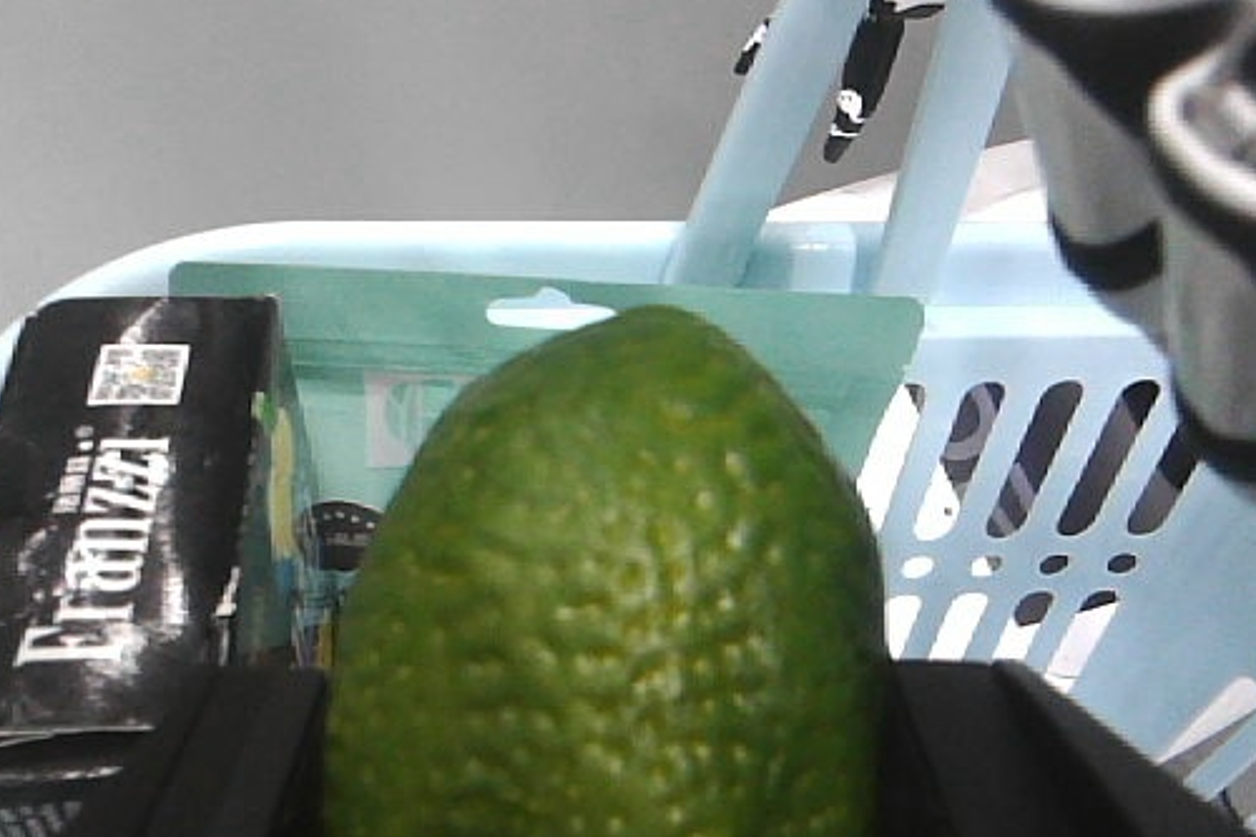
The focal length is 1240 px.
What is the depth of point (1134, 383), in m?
0.25
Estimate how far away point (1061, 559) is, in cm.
28.6
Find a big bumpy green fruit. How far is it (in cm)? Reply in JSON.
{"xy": [609, 689], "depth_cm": 9.3}
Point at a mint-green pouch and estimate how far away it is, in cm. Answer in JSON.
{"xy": [393, 310], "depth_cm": 22.7}
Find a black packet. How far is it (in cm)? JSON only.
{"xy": [89, 541], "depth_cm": 18.3}
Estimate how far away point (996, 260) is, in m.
0.24
